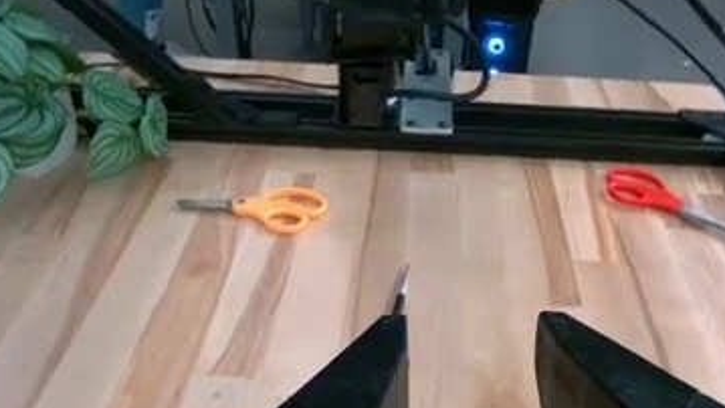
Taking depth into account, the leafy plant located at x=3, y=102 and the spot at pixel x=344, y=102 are eleven inches apart.
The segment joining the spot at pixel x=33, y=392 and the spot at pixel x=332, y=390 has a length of sixteen inches.
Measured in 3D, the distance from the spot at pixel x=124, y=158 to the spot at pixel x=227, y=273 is six inches.
